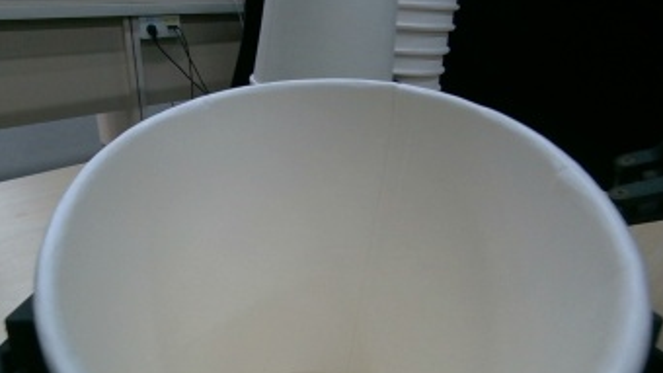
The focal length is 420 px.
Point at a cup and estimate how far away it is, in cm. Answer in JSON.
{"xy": [346, 272], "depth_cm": 12.4}
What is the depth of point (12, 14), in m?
1.31
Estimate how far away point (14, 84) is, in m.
1.41
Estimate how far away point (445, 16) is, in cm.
28.3
